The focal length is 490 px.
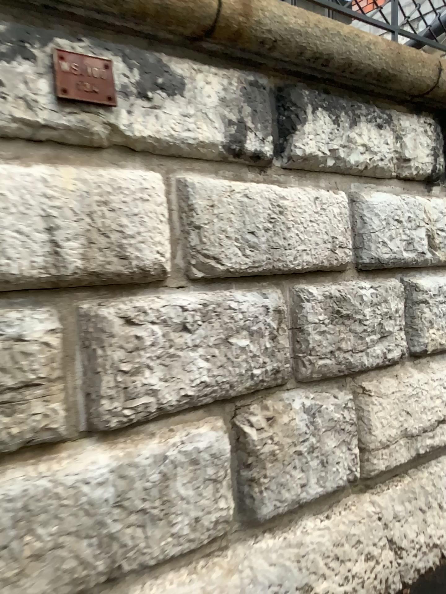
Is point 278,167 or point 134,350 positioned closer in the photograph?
point 134,350

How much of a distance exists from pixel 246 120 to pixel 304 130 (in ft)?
0.99

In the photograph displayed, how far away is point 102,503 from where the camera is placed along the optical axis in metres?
1.45

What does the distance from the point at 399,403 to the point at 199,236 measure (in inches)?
50.3

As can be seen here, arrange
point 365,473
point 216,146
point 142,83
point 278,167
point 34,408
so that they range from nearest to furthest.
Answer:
point 34,408, point 142,83, point 216,146, point 278,167, point 365,473

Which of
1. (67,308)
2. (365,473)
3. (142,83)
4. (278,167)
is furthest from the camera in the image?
(365,473)

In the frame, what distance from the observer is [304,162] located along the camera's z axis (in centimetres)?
206

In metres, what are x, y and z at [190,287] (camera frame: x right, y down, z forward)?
(-0.11, -0.01, 1.75)

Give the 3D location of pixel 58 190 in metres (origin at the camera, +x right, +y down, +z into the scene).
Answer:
(-0.48, -0.29, 1.43)

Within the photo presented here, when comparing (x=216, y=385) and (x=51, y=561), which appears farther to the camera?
(x=216, y=385)

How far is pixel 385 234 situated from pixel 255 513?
4.43ft

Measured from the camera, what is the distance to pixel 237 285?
73.1 inches

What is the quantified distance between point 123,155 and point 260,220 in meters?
0.55

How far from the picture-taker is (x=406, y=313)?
2.38 metres

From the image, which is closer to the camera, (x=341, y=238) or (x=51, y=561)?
(x=51, y=561)

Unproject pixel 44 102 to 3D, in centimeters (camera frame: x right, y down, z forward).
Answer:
(-53, -56, 146)

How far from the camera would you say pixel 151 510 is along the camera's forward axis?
1535mm

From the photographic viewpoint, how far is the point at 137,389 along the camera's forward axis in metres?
1.54

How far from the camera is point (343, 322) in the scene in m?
2.10

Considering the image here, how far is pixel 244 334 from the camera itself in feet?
5.82

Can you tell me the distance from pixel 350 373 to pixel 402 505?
2.11 ft

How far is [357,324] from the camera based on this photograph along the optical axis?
214 cm

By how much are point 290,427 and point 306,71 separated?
1.46 meters
